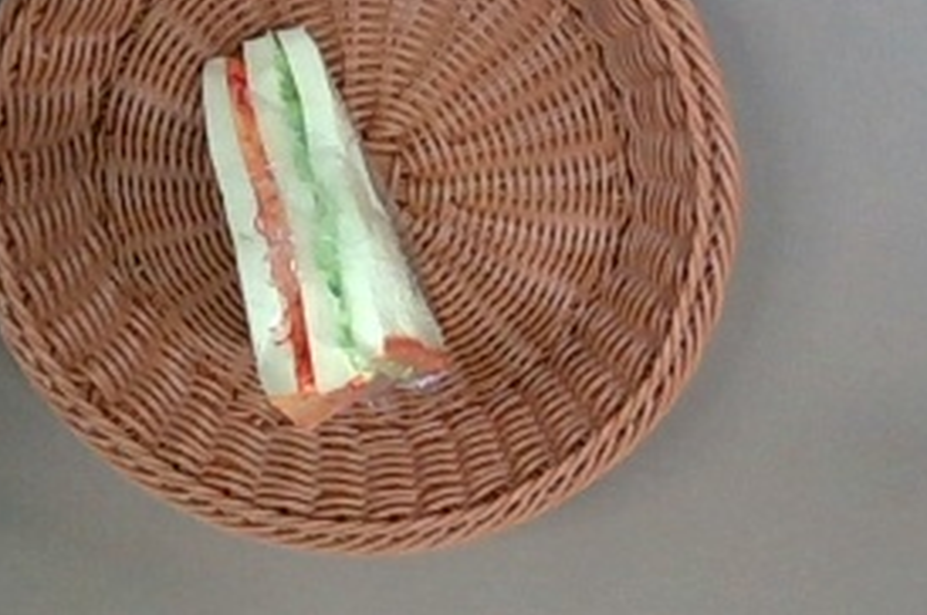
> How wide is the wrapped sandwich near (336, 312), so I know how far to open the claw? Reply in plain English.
Something like 5.3 cm.
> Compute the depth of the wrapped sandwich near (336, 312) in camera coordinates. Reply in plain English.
Looks like 43.9 cm.
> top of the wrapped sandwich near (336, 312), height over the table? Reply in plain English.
Its top is 13.2 cm up.
